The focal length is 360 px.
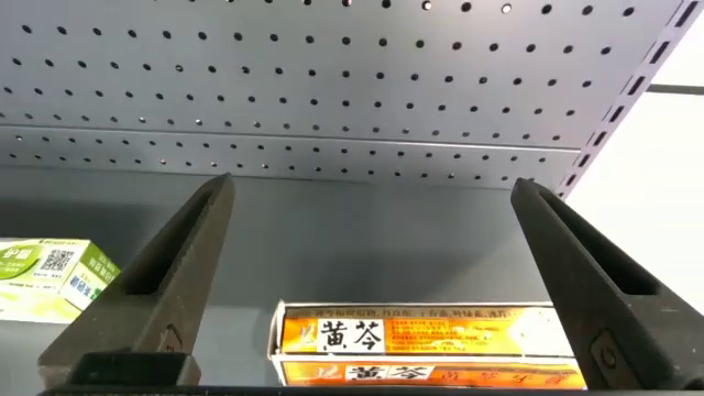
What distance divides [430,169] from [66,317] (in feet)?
1.020

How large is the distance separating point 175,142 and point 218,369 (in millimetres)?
200

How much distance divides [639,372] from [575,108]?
27.0 centimetres

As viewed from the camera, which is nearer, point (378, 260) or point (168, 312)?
point (168, 312)

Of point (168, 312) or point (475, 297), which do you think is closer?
point (168, 312)

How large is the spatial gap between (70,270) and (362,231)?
21.2 centimetres

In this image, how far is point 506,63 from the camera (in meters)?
0.261

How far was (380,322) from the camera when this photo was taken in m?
0.208

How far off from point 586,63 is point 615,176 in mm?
153

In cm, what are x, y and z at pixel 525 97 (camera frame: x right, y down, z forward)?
(13.8, -7.8, 28.1)

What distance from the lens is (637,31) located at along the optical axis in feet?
0.783

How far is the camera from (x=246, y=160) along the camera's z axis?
1.114ft

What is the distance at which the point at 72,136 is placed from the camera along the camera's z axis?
0.342m

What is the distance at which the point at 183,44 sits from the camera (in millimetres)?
263

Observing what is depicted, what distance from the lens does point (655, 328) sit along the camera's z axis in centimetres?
6.9

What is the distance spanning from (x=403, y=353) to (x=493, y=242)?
154 mm

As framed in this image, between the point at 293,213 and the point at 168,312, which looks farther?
the point at 293,213

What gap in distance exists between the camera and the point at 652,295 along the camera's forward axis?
7.7cm

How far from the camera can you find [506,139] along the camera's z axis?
1.023 ft

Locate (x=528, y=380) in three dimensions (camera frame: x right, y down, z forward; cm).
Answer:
(10.9, 11.1, 21.8)

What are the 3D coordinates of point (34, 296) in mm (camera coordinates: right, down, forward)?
(-207, 65, 237)
